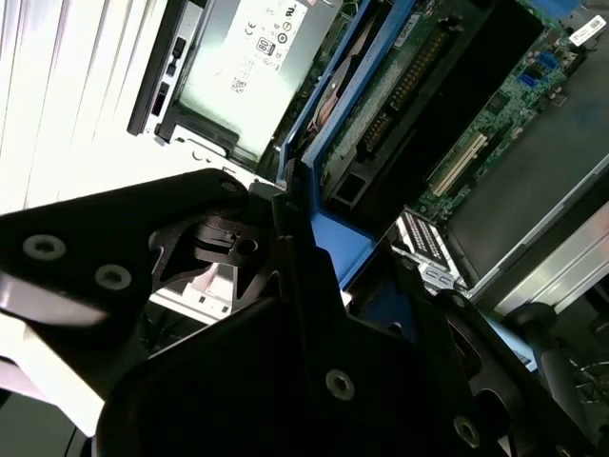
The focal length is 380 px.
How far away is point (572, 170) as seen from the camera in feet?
1.034

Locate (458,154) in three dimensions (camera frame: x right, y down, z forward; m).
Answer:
(0.181, -0.084, 0.438)

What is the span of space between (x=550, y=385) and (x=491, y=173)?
12.56 inches

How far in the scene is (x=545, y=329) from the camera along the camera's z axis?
1.864 ft

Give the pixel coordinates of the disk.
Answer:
(336, 250)

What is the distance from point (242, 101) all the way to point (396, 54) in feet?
0.595

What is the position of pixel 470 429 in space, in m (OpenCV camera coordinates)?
(0.032, 0.039, 0.071)

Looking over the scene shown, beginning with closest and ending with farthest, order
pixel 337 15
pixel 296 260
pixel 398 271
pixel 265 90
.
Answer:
pixel 296 260
pixel 398 271
pixel 337 15
pixel 265 90

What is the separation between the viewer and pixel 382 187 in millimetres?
128

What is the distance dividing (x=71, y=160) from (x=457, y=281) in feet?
1.609

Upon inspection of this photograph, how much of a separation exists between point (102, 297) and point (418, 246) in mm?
365

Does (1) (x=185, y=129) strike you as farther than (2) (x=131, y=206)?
Yes

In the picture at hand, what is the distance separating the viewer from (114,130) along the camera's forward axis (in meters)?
0.465

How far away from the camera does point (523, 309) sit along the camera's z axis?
1.890 feet

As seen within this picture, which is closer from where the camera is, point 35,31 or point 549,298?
point 35,31

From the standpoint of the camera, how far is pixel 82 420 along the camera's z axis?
6.6cm

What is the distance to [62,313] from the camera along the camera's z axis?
2.49 inches

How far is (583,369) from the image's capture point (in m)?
1.615
